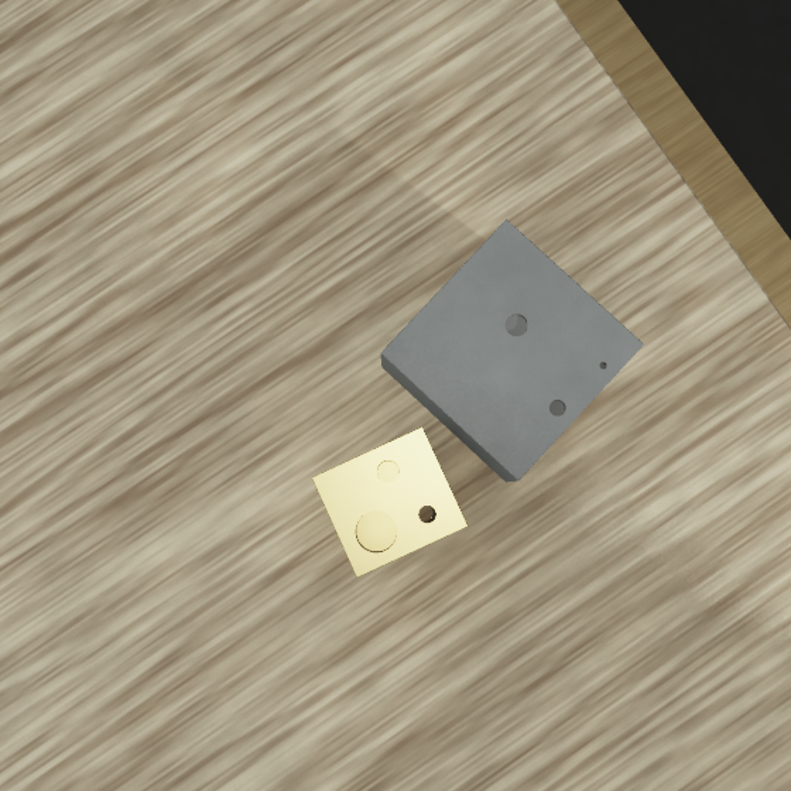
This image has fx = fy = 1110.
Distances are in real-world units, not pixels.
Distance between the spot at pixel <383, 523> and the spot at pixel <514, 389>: 4.4 in
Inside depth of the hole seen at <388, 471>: 0.6 in
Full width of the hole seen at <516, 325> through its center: 0.5 in
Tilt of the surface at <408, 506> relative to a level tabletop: 0°
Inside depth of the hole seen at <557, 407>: 0.2 in
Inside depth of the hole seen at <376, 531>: 0.7 in
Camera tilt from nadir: 5°
